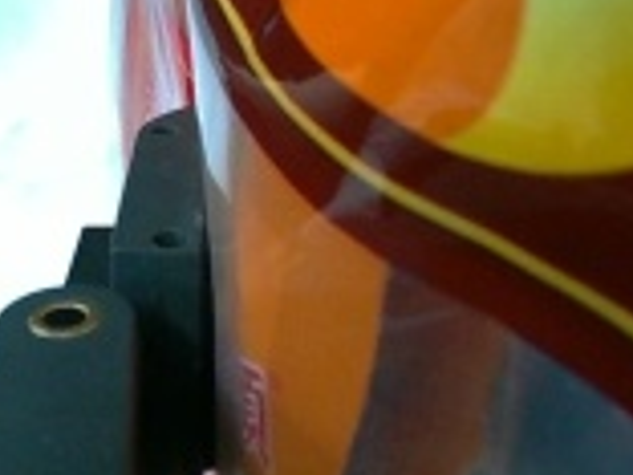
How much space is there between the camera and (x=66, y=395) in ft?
0.222

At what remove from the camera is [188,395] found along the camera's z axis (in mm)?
86

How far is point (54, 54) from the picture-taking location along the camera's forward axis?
1.198ft

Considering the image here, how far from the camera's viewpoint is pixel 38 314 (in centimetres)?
7.7

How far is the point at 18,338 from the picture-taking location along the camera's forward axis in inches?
2.88

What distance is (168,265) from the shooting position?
0.084 meters

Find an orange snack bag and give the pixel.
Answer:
(630, 71)

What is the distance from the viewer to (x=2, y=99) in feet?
1.177

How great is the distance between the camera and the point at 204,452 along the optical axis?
0.289 feet
